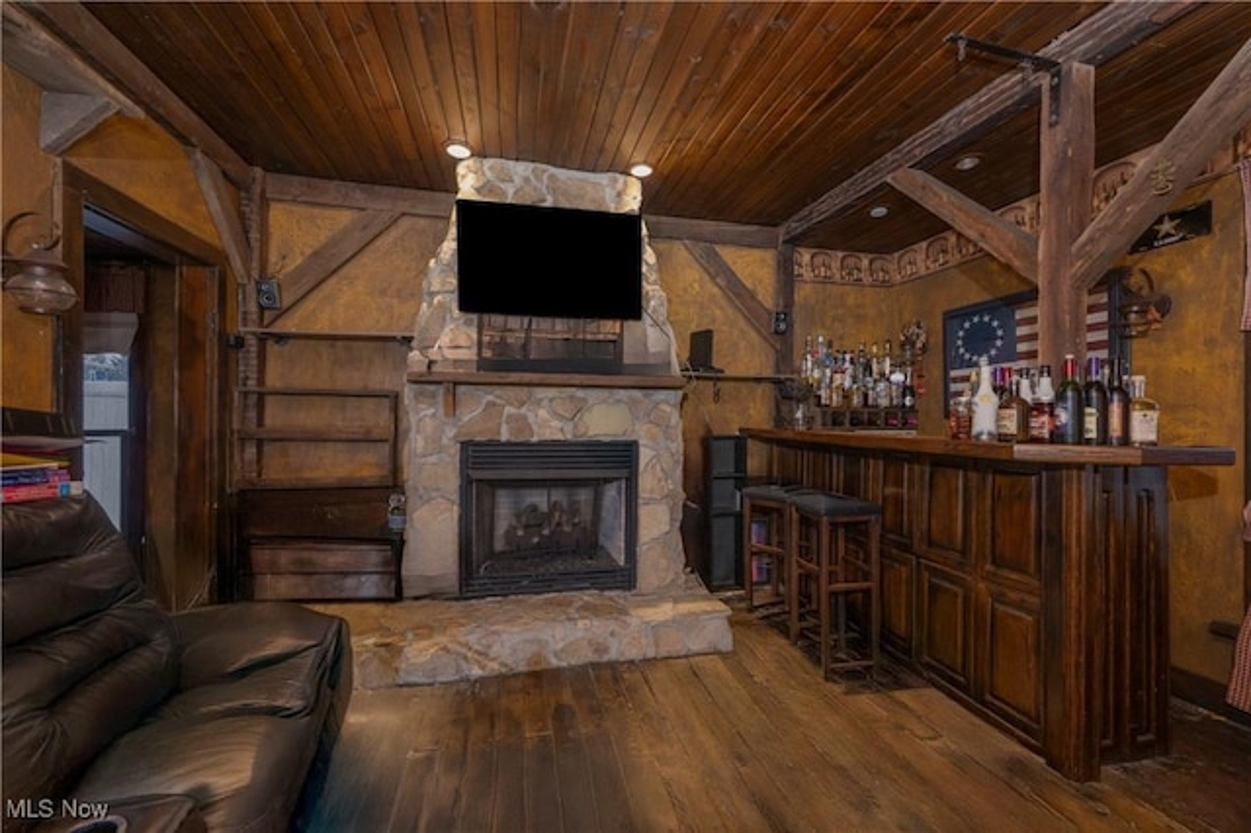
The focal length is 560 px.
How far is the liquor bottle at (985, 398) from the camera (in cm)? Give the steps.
Edge pixels: (985, 356), (979, 441)
Actual size: about 34.6 cm
Apparent size = sqrt((985 - 979)^2 + (441 - 356)^2) = 85 px
Distance from the camera = focal length * actual size / apparent size = 560 * 34.6 / 85 = 228.0 cm
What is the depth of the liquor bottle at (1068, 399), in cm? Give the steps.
Edge pixels: (1068, 354), (1068, 444)
Actual size: about 32.3 cm
Apparent size = 444 - 354 = 90 px
Distance from the camera = focal length * actual size / apparent size = 560 * 32.3 / 90 = 201.0 cm
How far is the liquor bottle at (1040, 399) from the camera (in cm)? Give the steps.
Edge pixels: (1043, 365), (1040, 441)
Actual size: about 28.5 cm
Apparent size = sqrt((1043 - 1040)^2 + (441 - 365)^2) = 76 px
Distance from the camera = focal length * actual size / apparent size = 560 * 28.5 / 76 = 210.0 cm
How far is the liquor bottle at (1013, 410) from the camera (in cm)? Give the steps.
Edge pixels: (1009, 370), (1006, 441)
Actual size: about 27.7 cm
Apparent size = sqrt((1009 - 1006)^2 + (441 - 370)^2) = 71 px
Distance from the camera = focal length * actual size / apparent size = 560 * 27.7 / 71 = 218.5 cm
